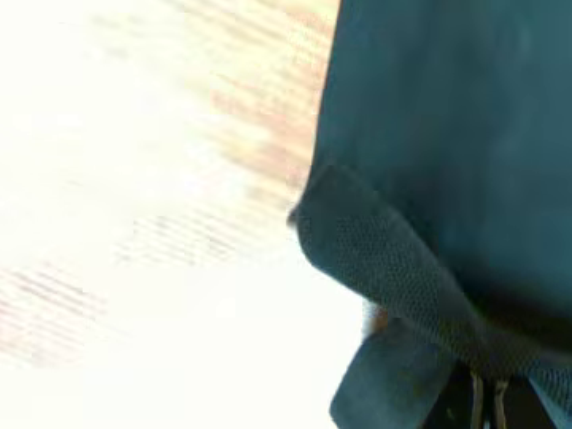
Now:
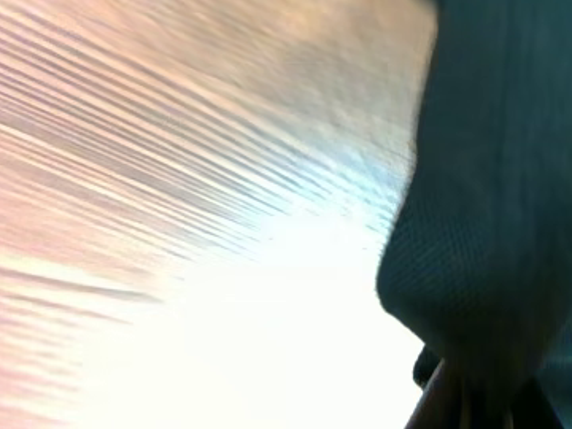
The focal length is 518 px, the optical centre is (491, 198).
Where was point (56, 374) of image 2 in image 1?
out of view
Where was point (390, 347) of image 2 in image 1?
out of view
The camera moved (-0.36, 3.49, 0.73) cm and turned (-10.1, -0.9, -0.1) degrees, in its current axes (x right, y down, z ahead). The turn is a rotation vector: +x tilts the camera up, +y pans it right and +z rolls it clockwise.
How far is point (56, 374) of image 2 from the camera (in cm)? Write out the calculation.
In image 1: out of view, so can't triangulate
Depth by eye ≈ 21.6 cm
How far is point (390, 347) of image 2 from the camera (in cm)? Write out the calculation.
In image 1: out of view, so can't triangulate
Depth by eye ≈ 22.1 cm
